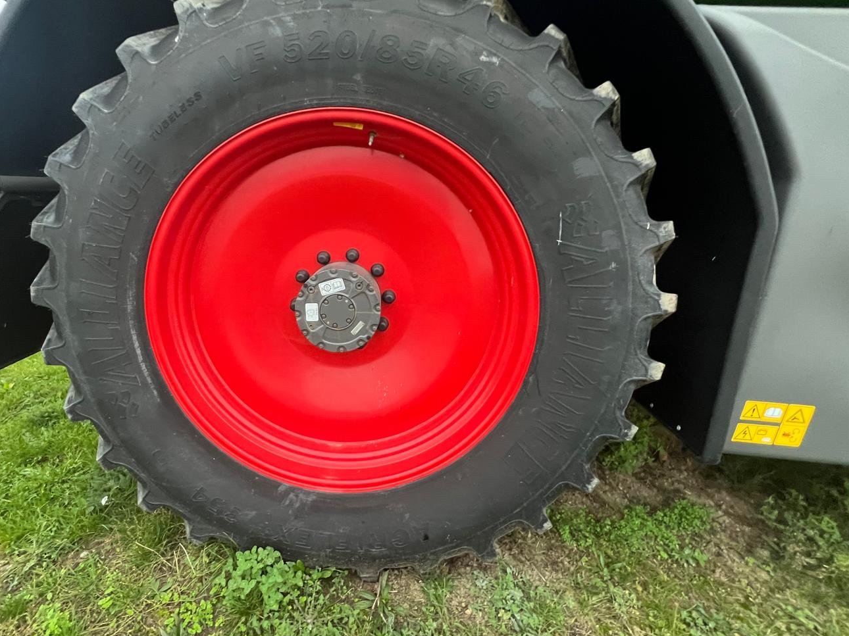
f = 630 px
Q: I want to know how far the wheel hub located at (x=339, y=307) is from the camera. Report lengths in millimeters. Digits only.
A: 1973
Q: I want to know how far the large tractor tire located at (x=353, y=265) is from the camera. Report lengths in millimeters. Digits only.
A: 2039
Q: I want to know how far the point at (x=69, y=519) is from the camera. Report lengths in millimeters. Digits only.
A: 2366
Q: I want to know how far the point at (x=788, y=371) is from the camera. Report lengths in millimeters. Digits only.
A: 1875
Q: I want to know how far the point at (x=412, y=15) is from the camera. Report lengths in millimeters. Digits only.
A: 1749
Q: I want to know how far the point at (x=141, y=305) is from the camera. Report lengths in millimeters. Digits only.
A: 1958
